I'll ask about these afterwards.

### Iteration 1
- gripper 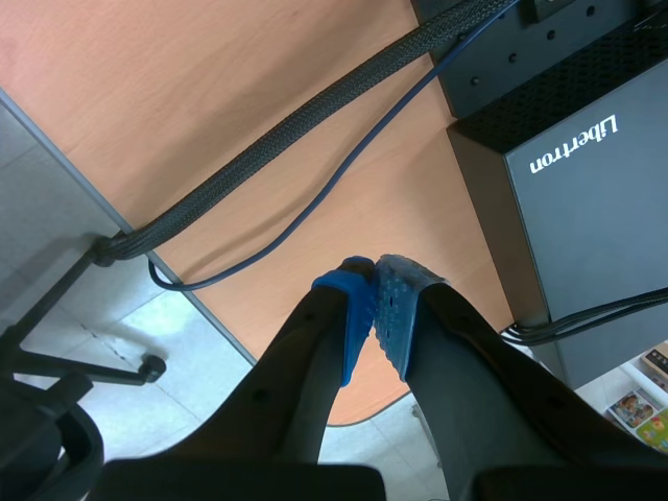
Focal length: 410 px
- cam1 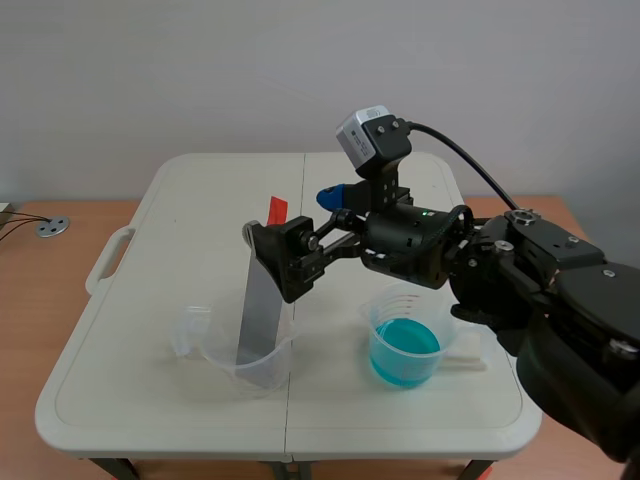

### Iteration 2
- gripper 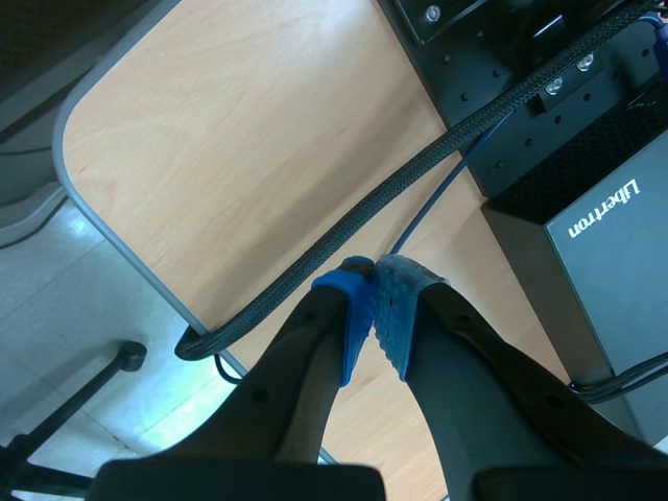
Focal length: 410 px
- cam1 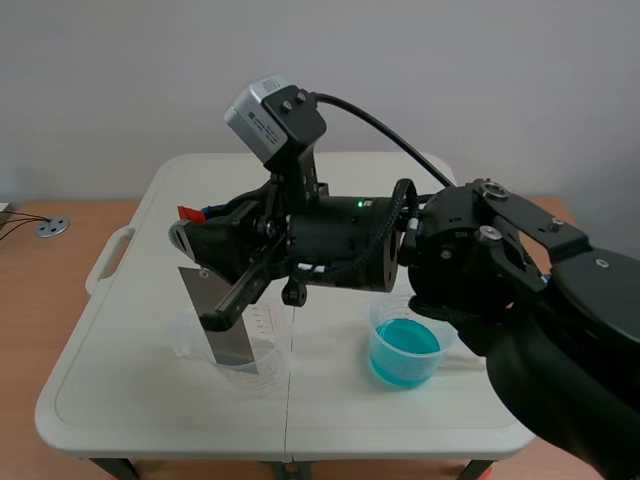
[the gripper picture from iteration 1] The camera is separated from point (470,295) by 39.1 centimeters.
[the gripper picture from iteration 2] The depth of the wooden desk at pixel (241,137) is 28.3 centimeters.
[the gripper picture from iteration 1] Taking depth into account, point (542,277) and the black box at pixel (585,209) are 5.5 centimeters apart.
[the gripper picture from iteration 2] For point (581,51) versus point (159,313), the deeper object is point (159,313).
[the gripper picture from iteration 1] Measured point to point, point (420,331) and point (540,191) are 20.1 centimeters apart.
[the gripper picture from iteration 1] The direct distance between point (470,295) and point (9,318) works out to 128.8 centimeters.
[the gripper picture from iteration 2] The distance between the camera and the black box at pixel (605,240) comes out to 28.4 centimeters.
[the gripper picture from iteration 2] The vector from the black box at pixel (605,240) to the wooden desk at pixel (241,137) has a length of 26.3 centimeters.
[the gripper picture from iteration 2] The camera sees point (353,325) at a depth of 10.9 centimeters.
